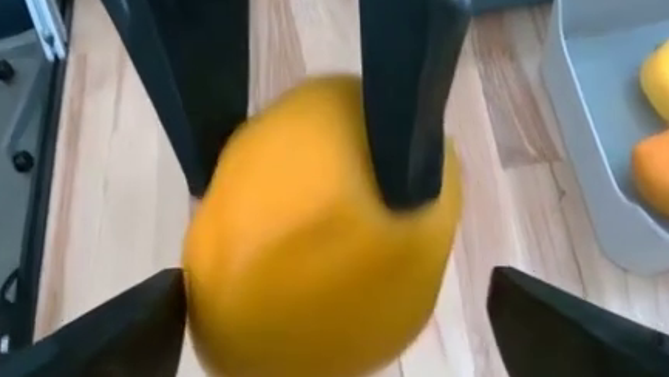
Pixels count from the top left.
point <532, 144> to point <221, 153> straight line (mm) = 316
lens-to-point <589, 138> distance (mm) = 317
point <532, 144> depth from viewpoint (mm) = 373
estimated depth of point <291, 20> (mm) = 447
